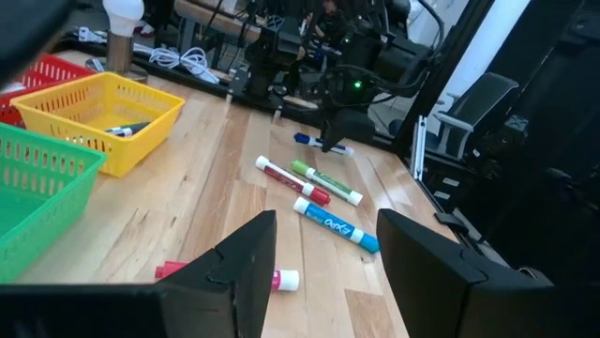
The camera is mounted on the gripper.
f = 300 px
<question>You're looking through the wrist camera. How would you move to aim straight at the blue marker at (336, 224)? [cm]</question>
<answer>3.1 centimeters to the right; 13.6 centimeters down.</answer>
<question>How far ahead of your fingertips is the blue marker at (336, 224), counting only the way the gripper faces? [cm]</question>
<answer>23.7 centimeters.</answer>
